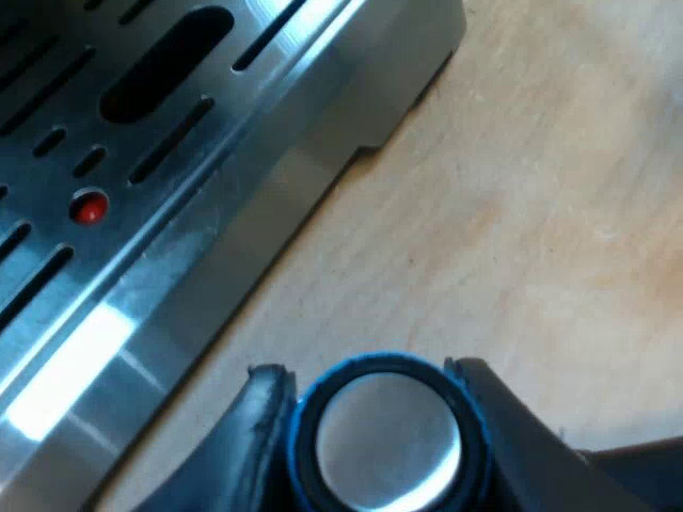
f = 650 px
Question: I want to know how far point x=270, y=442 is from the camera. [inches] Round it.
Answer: I'd say 4 in.

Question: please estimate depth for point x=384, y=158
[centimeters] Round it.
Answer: The depth is 25 cm.

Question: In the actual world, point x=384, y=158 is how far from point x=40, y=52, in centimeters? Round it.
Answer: They're about 12 cm apart.

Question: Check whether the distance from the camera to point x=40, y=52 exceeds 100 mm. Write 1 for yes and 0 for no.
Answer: 1

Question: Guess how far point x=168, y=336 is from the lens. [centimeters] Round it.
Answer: Approximately 18 cm.

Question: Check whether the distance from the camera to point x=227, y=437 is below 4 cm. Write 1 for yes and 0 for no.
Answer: 0

